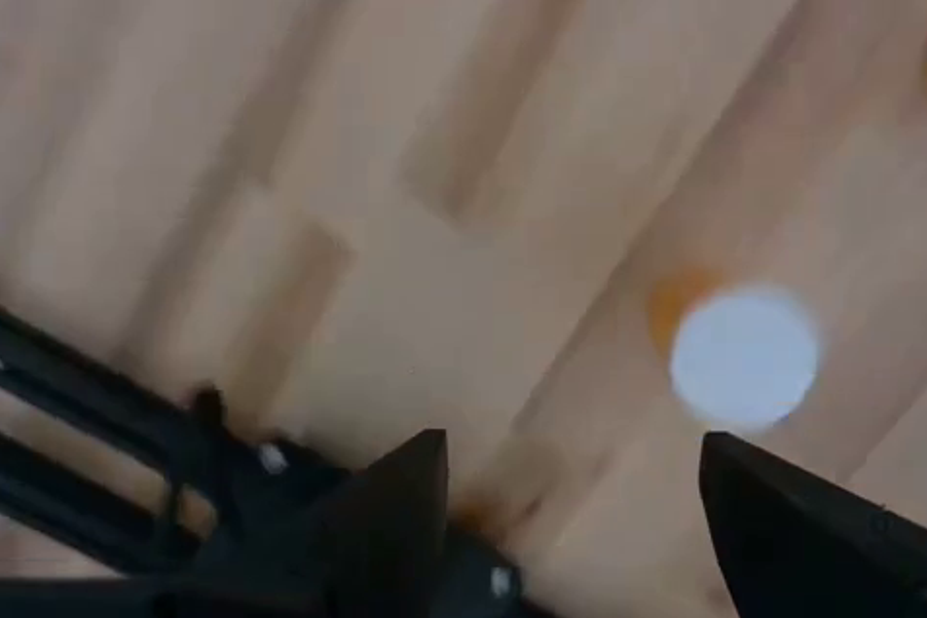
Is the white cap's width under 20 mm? no
